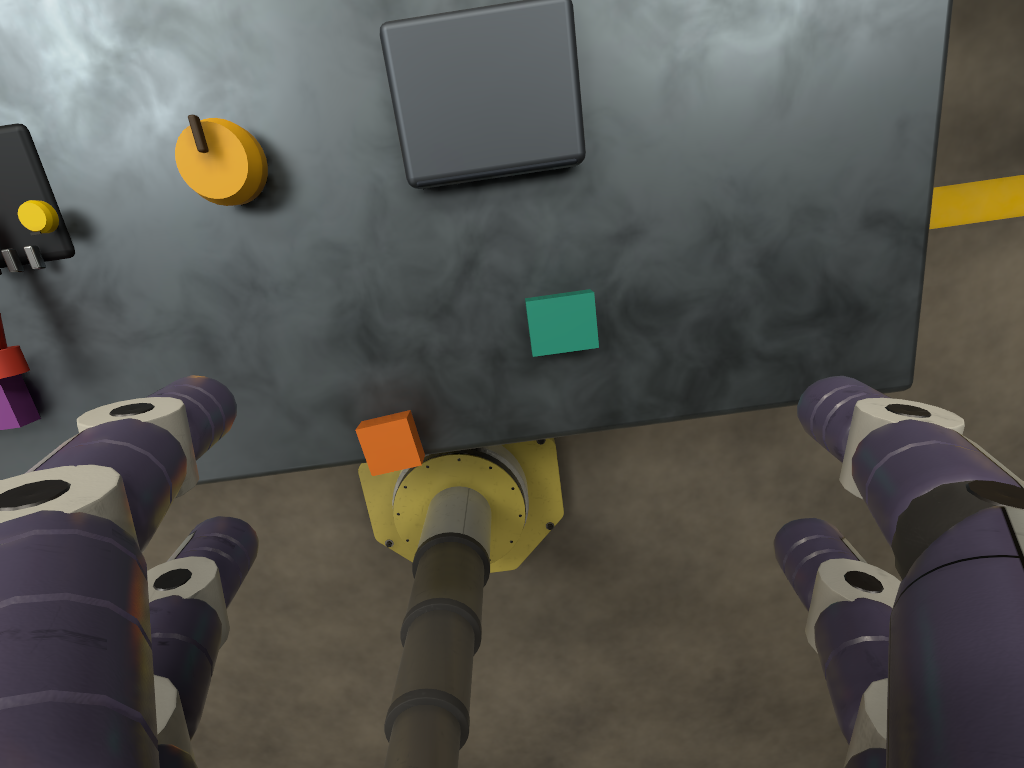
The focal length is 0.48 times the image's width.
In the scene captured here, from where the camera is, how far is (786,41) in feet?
1.338

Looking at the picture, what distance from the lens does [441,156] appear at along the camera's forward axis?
0.411 metres

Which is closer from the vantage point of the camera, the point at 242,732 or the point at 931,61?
the point at 931,61

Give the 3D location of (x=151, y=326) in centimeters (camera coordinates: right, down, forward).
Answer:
(-33.2, -5.3, 46.9)

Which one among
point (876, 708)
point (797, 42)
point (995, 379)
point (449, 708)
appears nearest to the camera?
point (876, 708)

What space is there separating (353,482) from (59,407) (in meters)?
1.036

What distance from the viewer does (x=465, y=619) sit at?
936mm

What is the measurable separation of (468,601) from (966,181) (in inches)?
61.05

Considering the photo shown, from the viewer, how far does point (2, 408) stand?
467mm

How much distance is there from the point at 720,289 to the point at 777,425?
116.2cm

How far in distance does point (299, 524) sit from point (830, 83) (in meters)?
1.580

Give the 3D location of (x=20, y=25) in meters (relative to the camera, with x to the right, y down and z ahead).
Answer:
(-0.383, -0.279, 0.396)

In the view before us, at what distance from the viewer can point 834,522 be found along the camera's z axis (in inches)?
61.34

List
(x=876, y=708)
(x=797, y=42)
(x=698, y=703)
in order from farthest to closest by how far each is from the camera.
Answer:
(x=698, y=703) → (x=797, y=42) → (x=876, y=708)

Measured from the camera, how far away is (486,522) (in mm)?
1244

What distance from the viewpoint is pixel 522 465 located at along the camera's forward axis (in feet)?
4.701

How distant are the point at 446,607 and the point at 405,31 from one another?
0.867 meters

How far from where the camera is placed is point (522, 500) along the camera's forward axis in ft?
4.388

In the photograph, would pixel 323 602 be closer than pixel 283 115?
No

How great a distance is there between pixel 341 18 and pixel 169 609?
1.416 ft

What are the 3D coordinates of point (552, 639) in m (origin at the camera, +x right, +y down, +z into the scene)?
(0.133, 0.841, 1.675)

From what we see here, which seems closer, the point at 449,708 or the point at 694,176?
the point at 694,176

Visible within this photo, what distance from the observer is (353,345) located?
47.7 cm
